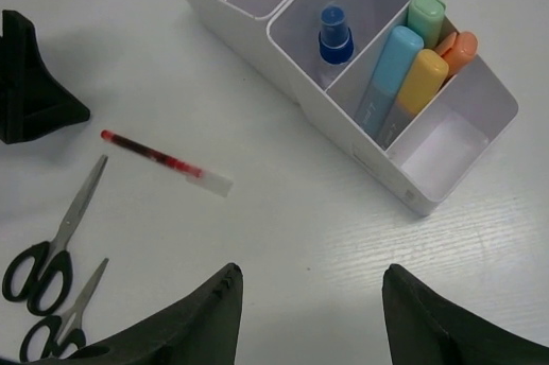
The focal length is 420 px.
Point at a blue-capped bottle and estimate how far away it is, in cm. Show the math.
Pixel: (337, 46)
Edges: (319, 46), (353, 47)
Apparent size = √((353 − 319)² + (47 − 46)²) = 34 px
Physical size ≈ 2.2 cm
Depth = focal length × physical size ÷ apparent size = 420 × 2.2 ÷ 34 = 27.2 cm
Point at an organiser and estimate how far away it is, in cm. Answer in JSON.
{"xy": [455, 136], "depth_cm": 35.0}
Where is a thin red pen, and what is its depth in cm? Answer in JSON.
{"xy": [209, 179], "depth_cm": 37.9}
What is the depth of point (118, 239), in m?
0.380
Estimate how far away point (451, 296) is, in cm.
33.4
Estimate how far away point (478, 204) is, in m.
0.345
